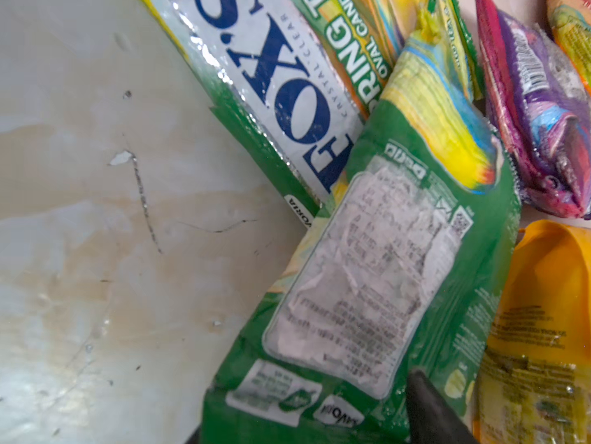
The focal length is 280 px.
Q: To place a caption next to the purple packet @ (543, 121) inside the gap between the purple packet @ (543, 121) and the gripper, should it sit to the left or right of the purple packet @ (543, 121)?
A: left
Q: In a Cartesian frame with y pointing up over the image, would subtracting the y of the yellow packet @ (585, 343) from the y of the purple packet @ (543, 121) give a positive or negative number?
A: positive
